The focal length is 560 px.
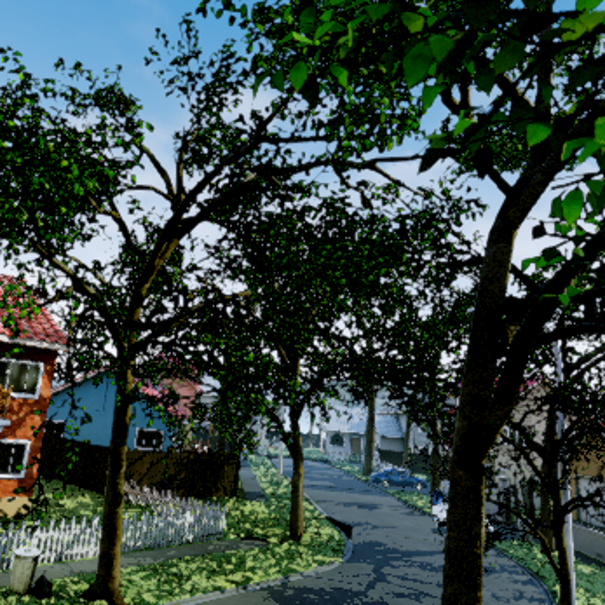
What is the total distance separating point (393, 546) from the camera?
2532 centimetres

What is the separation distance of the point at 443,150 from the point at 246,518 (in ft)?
89.6

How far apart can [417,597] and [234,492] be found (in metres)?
16.3

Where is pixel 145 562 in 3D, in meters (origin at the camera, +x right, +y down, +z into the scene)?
(-5.09, 8.14, 17.80)

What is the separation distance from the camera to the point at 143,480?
2779 cm

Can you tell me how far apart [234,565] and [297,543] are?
4902 mm

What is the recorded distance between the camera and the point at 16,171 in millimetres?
8795

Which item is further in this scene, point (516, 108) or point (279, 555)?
point (279, 555)

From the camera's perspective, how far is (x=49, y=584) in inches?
543

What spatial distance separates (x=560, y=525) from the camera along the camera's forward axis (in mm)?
12877

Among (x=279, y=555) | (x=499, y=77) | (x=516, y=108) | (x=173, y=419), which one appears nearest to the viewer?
(x=516, y=108)

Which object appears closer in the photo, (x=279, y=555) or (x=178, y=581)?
(x=178, y=581)

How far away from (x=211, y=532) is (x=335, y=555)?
187 inches

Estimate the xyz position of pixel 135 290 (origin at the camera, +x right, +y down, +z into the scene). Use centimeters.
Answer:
(-463, -37, 1474)

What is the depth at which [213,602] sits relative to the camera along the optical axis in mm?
15483

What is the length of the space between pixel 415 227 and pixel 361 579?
533 inches

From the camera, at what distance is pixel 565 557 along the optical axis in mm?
13260

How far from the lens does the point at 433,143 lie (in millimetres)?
976

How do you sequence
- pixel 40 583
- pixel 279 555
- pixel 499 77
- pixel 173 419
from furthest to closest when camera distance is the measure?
1. pixel 173 419
2. pixel 279 555
3. pixel 40 583
4. pixel 499 77

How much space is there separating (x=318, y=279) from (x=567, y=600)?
9.75 m

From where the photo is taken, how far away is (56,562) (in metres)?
16.6

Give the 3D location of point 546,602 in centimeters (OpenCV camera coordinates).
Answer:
(768, 958, 1976)

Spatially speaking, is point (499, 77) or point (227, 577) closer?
point (499, 77)
